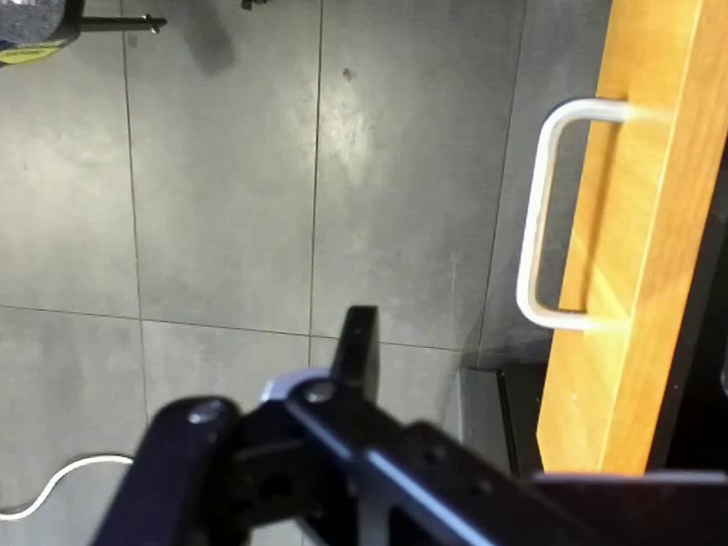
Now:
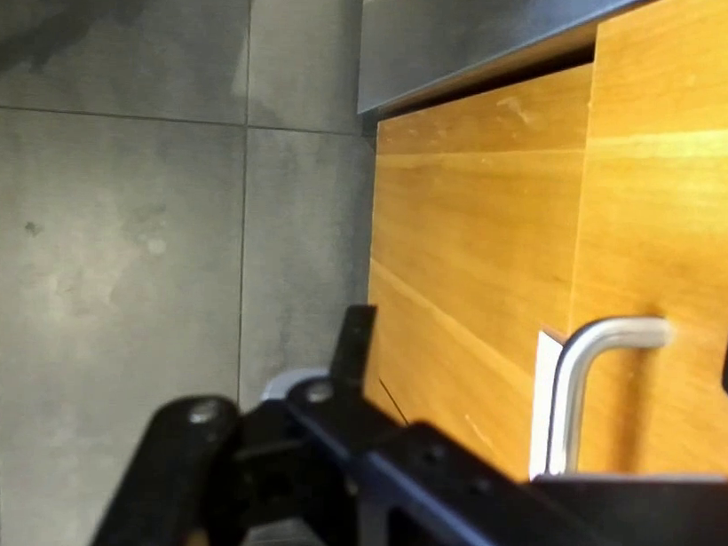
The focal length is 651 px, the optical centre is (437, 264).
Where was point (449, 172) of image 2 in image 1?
out of view
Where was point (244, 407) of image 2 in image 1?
[497, 241]
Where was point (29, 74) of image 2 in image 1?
out of view
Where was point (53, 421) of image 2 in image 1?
[352, 233]
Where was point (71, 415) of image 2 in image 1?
[365, 231]
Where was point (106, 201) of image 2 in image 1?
[406, 53]
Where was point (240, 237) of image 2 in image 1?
[511, 92]
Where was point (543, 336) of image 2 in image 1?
out of view
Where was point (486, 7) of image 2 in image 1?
out of view
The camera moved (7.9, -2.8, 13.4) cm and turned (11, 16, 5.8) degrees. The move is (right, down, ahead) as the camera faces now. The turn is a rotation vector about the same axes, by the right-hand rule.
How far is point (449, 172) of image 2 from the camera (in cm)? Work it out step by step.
In image 1: out of view, so can't triangulate
Depth ≈ 51.5 cm
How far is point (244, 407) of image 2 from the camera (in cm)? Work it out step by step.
In image 1: (497, 241)
Lens distortion: small
With the camera's turn undone = (497, 241) rotated by (-11, -16, -5.8) degrees = (317, 371)
Parallax in x = 317 - 244 = 73 px
Pixels from centre = 317 - 437 = -120 px
Depth = (focal length · move right - pixels from centre · move ahead) / parallax = (651 · 7.9 - (-120) · 13.4) / 73 = (5142.9 - (-1608)) / 73 = 6750.9 / 73 = 92.5 cm
